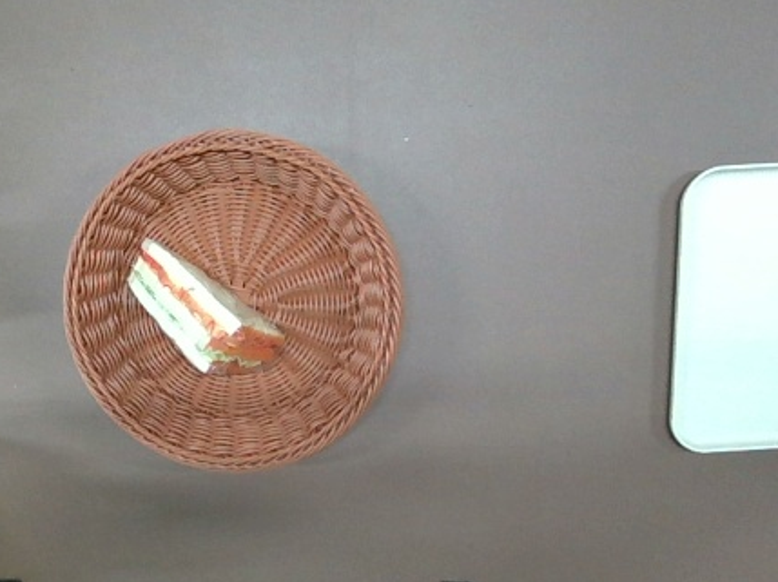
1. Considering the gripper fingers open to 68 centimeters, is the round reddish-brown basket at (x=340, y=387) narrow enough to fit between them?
Yes
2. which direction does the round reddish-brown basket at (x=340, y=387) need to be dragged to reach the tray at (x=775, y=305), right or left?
Right
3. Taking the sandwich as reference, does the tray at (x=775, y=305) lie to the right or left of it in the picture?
Right
